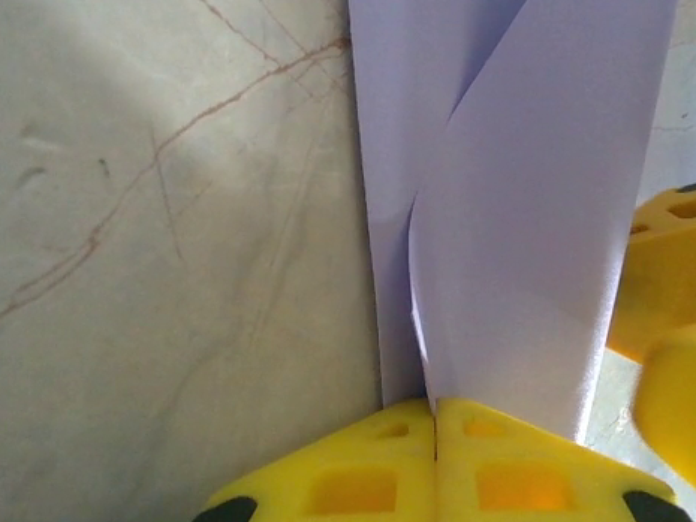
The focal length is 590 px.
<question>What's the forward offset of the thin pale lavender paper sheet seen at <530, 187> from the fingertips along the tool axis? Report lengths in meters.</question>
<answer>Roughly 0.016 m ahead of the tips.</answer>
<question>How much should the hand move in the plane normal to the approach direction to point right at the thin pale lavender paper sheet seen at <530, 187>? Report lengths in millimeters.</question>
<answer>The in-plane displacement from the gripper axis to the thin pale lavender paper sheet seen at <530, 187> amounts to 15 mm right and 35 mm up.</answer>
